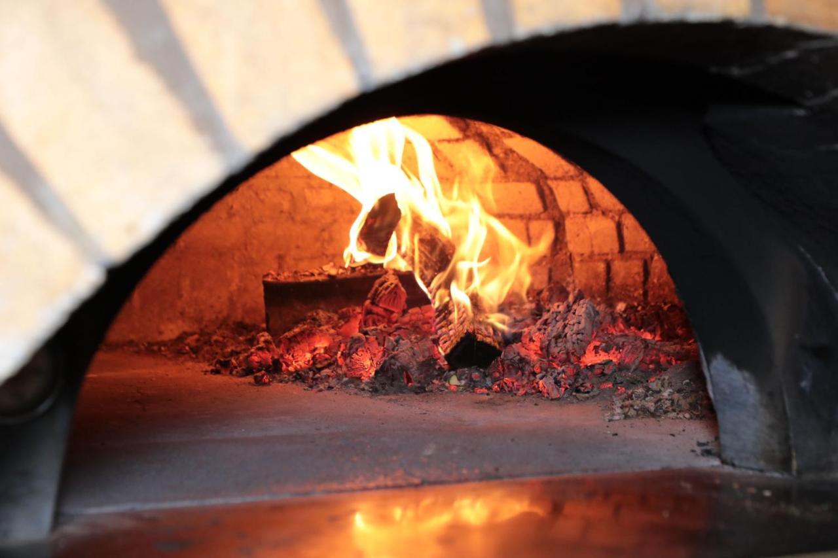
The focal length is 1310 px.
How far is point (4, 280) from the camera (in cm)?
88.9
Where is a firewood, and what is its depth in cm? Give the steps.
Location: (467, 336)
Opposite edges: (435, 308), (493, 360)
Size in pixels = sqrt((493 - 435)^2 + (360 - 308)^2) = 78 px
Physical size: about 9.2 cm
Depth = focal length * physical size / size in pixels = 1310 * 9.2 / 78 = 154.5 cm
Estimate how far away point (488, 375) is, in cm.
153.6
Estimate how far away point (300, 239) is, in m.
1.885
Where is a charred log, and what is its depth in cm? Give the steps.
Location: (380, 224)
Opposite edges: (370, 252), (392, 193)
Size in pixels = sqrt((392 - 370)^2 + (252 - 193)^2) = 63 px
Physical size: about 8.0 cm
Depth = focal length * physical size / size in pixels = 1310 * 8.0 / 63 = 166.3 cm
